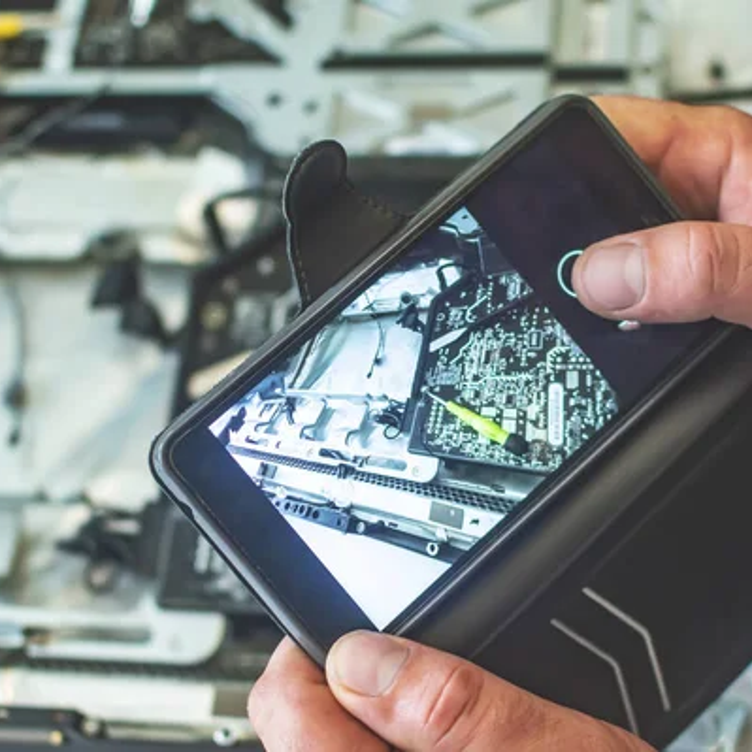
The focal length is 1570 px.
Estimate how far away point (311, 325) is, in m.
0.358
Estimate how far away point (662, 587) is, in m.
0.383
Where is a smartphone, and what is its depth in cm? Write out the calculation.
Position in the image: (430, 391)
Opposite edges: (249, 583), (645, 170)
Size in pixels = sqrt((645 - 249)^2 + (583 - 170)^2) = 572 px
Real size ≈ 13.5 cm
Distance from the camera = focal length * real size / size in pixels = 1570 * 13.5 / 572 = 37.1 cm
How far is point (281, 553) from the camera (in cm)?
36.0
